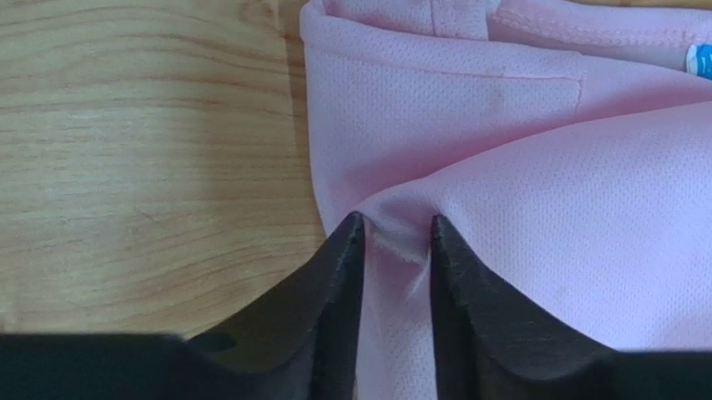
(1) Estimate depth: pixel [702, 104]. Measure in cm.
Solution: The camera is 17.3 cm from pixel [702, 104].
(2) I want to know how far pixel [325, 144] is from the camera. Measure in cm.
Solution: 16.3 cm or so.
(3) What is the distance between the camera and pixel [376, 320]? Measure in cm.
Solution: Estimated at 16.3 cm.
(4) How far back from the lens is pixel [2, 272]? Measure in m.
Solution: Roughly 0.163 m from the viewpoint.
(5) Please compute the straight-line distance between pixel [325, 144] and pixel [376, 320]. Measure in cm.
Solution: I'd say 4.9 cm.
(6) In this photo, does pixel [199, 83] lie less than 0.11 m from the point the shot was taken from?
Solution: No.
